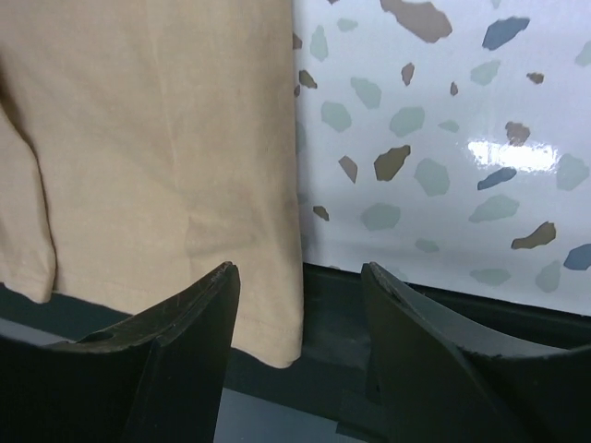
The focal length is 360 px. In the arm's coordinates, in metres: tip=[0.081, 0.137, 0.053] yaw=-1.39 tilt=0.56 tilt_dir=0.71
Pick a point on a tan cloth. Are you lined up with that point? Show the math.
Tan cloth: at (149, 115)
Going straight down, the gripper lands at: (328, 226)
Error right in the picture ≈ -0.101 m
Error up in the picture ≈ 0.055 m
Picture right, in the arm's axes = (cos(yaw), sin(yaw)) = (cos(-1.39), sin(-1.39)) = (0.180, -0.984)
Picture up, in the arm's axes = (-sin(yaw), cos(yaw)) = (0.984, 0.180)
Move = error right × picture right + error up × picture up = -0.101 × (0.180, -0.984) + 0.055 × (0.984, 0.180) = (0.036, 0.109) m
Target = tip + move = (0.081, 0.137) + (0.036, 0.109) = (0.117, 0.246) m
Length of the move = √(0.036² + 0.109²) = 0.115 m
Lined up (within 0.02 m)? 0.115 ≥ 0.02, so no
